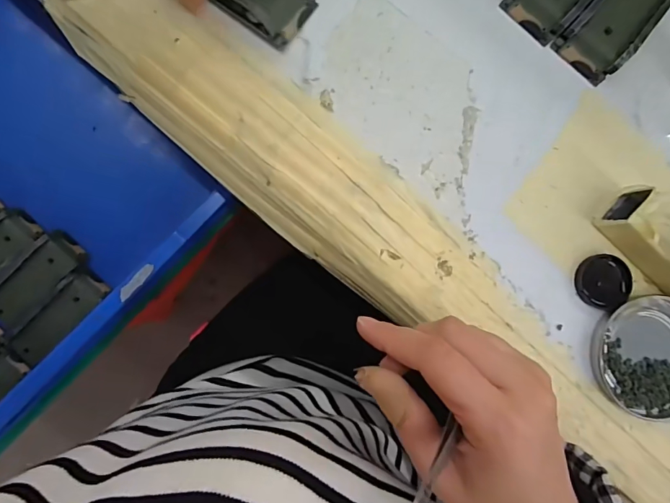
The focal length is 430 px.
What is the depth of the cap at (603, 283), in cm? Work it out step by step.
Edge pixels: (573, 284), (633, 284)
Actual size: about 4.0 cm
Size in pixels = 633 - 573 = 60 px
Depth = focal length * actual size / size in pixels = 430 * 4.0 / 60 = 28.7 cm
